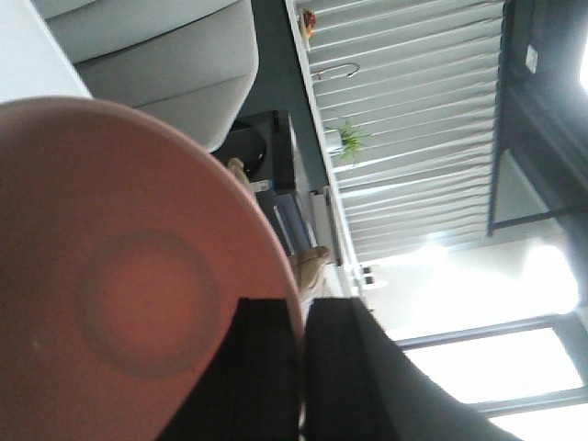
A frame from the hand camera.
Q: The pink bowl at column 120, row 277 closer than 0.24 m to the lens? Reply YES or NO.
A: YES
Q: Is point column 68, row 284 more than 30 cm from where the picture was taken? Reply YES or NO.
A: NO
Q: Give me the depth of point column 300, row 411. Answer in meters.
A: 0.098
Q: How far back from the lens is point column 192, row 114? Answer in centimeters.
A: 103.8
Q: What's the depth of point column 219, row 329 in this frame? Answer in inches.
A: 7.2
